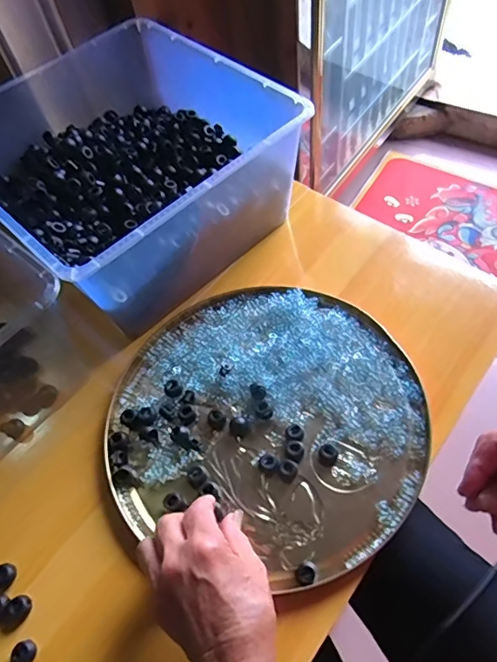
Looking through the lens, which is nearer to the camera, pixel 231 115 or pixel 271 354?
pixel 271 354

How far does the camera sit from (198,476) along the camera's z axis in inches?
17.20

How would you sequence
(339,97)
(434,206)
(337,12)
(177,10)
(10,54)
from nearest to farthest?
(10,54)
(177,10)
(337,12)
(339,97)
(434,206)

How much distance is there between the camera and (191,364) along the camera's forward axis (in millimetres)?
499

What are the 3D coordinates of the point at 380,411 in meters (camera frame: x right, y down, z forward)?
(0.126, 0.077, 0.453)

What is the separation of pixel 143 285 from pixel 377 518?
308 mm

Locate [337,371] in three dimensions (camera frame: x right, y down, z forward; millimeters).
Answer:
(89, 41, 476)

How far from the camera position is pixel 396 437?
439mm

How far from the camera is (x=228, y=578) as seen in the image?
320mm

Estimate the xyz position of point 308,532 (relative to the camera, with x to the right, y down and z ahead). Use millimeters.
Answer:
(52, 173, 409)

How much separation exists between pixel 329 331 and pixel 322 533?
0.195 metres

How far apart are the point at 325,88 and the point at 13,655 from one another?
0.937 meters

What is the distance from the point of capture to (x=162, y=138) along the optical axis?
0.610 metres

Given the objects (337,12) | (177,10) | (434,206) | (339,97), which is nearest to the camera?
(177,10)

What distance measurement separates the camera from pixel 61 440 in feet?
1.605

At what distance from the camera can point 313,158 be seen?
39.90 inches

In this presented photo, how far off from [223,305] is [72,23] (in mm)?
402

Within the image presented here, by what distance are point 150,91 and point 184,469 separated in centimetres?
50.8

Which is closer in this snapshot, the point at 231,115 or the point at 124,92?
the point at 231,115

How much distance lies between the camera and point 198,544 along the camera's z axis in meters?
0.327

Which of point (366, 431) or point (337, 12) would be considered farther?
point (337, 12)

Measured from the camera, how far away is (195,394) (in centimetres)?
48.1

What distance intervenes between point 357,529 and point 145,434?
20.9 cm
